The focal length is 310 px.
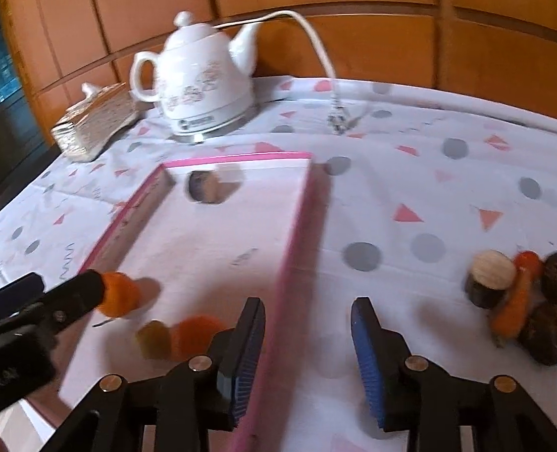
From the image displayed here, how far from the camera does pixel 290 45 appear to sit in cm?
43.6

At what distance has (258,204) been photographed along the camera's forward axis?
290 millimetres

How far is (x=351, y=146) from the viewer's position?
1.048 feet

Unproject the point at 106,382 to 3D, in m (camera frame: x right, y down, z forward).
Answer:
(-0.048, 0.043, 0.066)

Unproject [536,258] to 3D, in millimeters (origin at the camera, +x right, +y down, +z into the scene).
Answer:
(191, 25, 166)

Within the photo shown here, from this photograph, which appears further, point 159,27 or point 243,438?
point 159,27

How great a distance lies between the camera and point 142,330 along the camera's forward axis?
18.5cm

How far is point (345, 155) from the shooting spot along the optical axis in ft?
1.024

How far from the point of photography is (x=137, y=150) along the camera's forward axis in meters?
0.468

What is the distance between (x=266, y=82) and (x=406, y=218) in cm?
36.5

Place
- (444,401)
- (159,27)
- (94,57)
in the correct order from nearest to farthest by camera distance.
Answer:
1. (444,401)
2. (159,27)
3. (94,57)

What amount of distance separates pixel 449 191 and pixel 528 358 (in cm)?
17.7

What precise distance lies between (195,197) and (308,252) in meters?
0.131

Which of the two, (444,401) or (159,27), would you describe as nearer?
(444,401)

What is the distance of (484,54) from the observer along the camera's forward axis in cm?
30.5

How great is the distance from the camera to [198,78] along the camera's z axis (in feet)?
1.224

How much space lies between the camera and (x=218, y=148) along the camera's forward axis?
37.4cm

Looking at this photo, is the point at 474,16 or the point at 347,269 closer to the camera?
the point at 347,269

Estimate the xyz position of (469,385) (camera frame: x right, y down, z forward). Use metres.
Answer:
(0.053, 0.046, 0.065)

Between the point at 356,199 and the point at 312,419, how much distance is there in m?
0.190

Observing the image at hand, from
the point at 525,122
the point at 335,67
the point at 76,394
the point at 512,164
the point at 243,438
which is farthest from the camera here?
the point at 335,67

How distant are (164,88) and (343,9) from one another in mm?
287

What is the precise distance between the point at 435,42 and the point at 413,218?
0.951 feet
